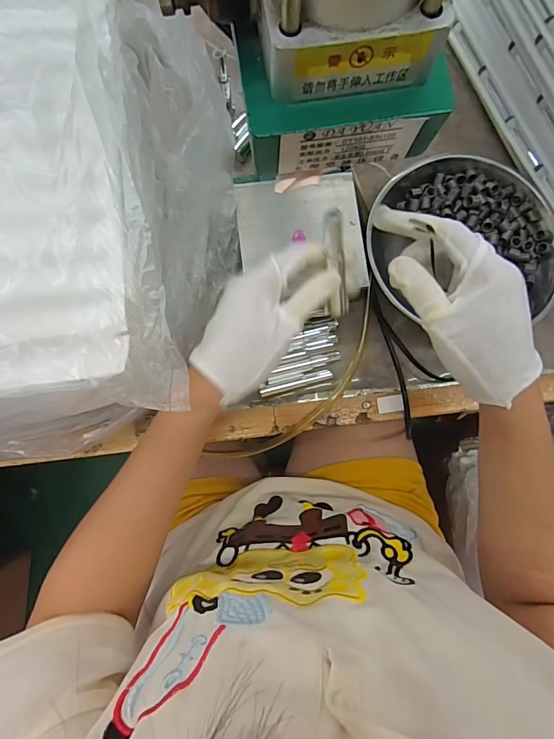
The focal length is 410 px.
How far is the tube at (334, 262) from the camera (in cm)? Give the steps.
Edge pixels: (331, 209), (338, 317)
Real size ≈ 8.2 cm
Size in pixels = √((338 − 331)² + (317 − 209)²) = 108 px
Depth = focal length × real size / size in pixels = 410 × 8.2 / 108 = 31.1 cm
